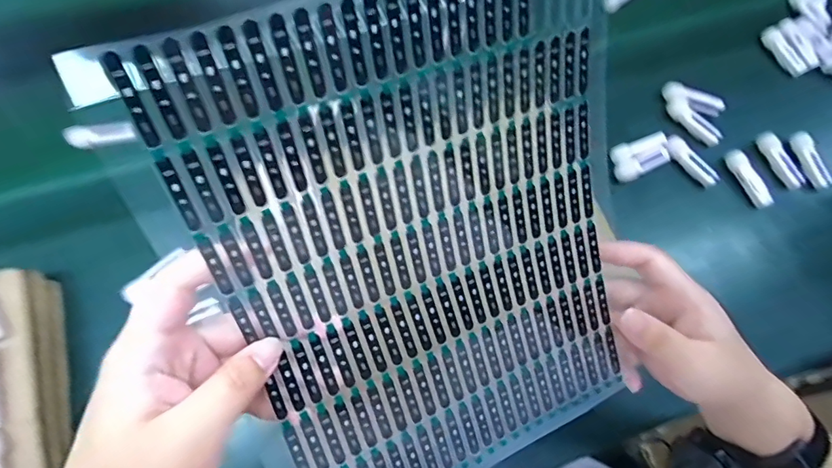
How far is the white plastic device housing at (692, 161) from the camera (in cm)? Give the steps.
Endpoints: (667, 138), (714, 185)
True span ≈ 7.4 cm
Apparent span = √((714 - 667)² + (185 - 138)²) = 66 px
Focal length ≈ 470 px
Distance from the camera = focal length · true span / apparent span = 470 · 7.4 / 66 = 52.7 cm
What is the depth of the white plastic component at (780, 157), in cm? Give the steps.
Endpoints: (761, 134), (798, 189)
True span ≈ 7.4 cm
Apparent span = √((798 - 761)² + (189 - 134)²) = 66 px
Distance from the camera = focal length · true span / apparent span = 470 · 7.4 / 66 = 52.7 cm
